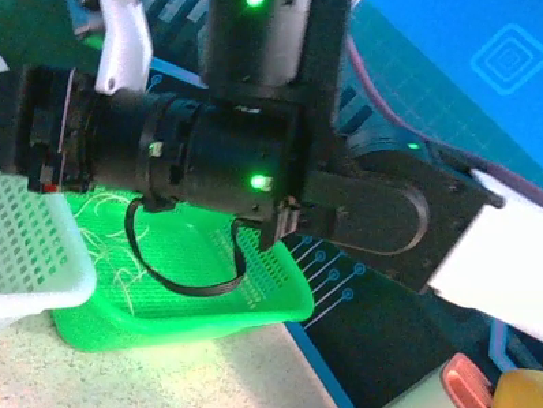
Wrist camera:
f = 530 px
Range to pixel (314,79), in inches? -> 9.4 in.
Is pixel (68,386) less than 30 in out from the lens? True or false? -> True.
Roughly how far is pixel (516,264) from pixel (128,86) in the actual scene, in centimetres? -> 21.0 cm.
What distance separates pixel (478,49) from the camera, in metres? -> 0.756 m.
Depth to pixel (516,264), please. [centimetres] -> 24.5 cm.
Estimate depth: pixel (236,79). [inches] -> 9.4 in.
